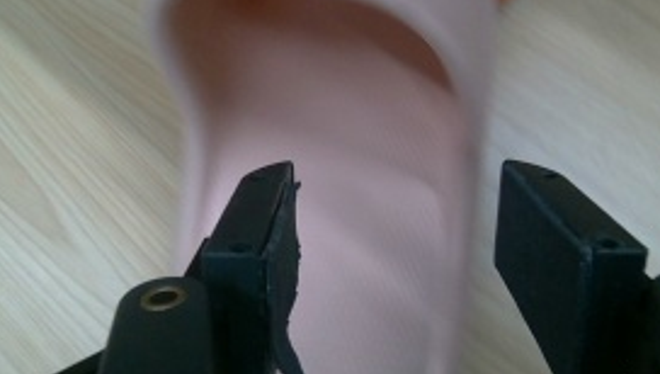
Answer this for the image: the spot at pixel [42, 341] closer to the camera than the spot at pixel [66, 25]? Yep
Of the two, the spot at pixel [389, 372] and the spot at pixel [137, 47], which is closest to the camera? Reply in plain English. It's the spot at pixel [389, 372].
For this image, determine the depth of the slipper seen at [350, 81]. Reply in plain English. Maybe 204mm.
How far apart are the slipper seen at [350, 81] and the spot at pixel [569, 42] in real space, point to point? Reply in plain English. That's roughly 90mm.
Distance of the spot at pixel [168, 195] from the lens? Reply in plain English. 195mm, roughly.
